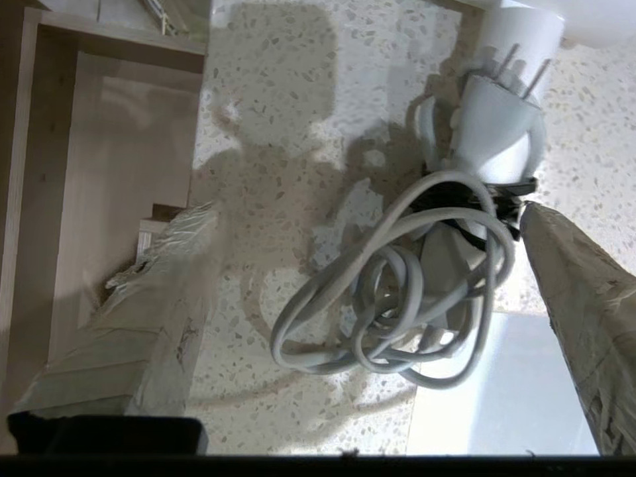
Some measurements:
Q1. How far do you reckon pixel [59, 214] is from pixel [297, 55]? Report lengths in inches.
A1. 25.1

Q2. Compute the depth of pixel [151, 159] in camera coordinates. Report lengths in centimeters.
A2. 74.8

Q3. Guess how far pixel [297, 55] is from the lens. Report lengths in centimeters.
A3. 22.5

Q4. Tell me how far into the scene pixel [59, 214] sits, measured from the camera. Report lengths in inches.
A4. 28.2

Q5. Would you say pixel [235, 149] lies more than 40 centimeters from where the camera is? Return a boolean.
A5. False

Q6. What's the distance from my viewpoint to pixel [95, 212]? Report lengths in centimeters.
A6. 75.2

